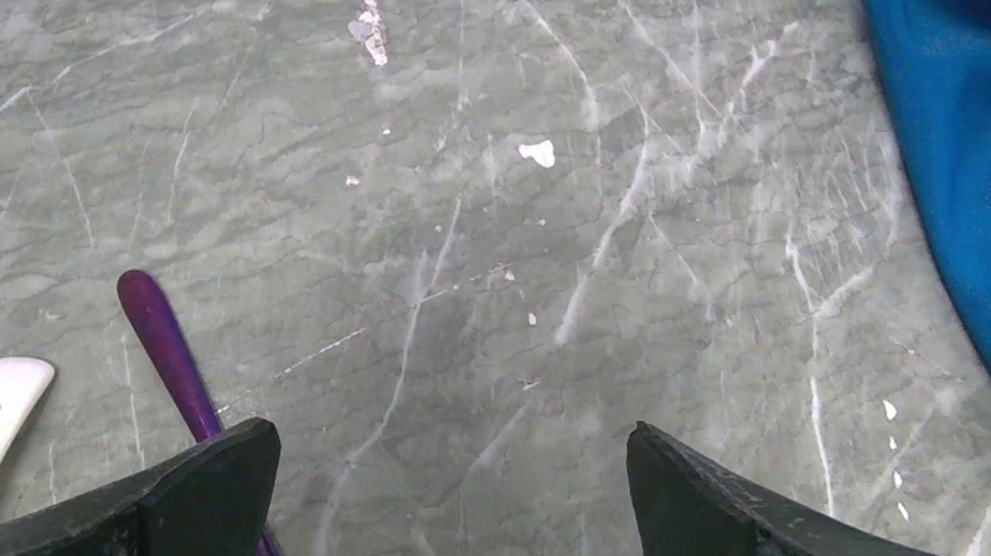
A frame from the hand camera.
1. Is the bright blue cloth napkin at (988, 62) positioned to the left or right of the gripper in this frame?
Hmm, right.
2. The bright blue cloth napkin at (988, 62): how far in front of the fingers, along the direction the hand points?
Something like 14.3 cm.
